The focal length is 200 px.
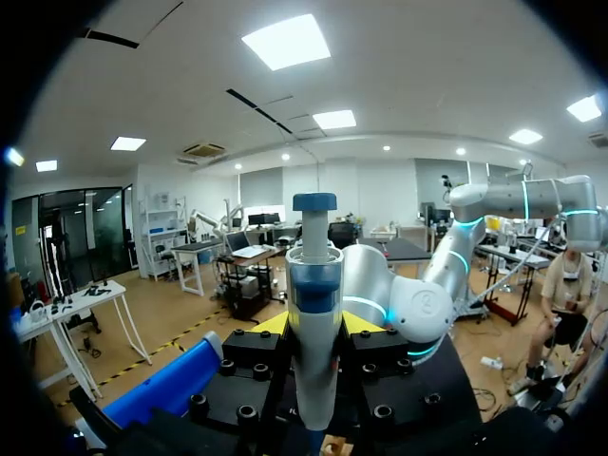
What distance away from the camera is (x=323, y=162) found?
534.0 centimetres

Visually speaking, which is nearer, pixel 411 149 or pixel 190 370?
pixel 190 370

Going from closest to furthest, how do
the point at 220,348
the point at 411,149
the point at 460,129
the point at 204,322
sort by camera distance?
the point at 220,348 < the point at 204,322 < the point at 460,129 < the point at 411,149

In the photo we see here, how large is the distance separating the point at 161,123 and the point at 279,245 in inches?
99.23

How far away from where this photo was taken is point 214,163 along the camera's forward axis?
4.235m

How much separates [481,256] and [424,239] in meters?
1.683

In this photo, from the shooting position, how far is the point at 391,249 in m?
2.073

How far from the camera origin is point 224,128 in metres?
2.676

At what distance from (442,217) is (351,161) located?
282.6cm

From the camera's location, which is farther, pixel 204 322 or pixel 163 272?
pixel 163 272

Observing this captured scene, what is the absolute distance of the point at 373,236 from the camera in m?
3.465

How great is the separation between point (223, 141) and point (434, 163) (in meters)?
5.098

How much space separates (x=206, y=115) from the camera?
209.7cm

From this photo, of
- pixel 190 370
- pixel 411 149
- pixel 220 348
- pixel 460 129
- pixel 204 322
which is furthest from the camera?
pixel 411 149

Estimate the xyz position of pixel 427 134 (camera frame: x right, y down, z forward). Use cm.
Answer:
(211.2, -192.1, 296.8)

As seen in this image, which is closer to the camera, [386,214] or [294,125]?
[294,125]

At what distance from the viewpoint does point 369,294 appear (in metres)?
0.267

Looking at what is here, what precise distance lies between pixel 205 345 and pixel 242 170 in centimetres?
613.9

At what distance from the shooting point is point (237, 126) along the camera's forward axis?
106.26 inches

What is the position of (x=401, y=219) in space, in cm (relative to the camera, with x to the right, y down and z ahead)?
(230.5, -45.9, 494.3)

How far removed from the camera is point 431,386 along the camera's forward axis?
356 mm

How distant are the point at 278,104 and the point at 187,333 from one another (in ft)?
9.734

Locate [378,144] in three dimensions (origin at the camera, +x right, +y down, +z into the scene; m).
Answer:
(1.362, -1.942, 3.763)
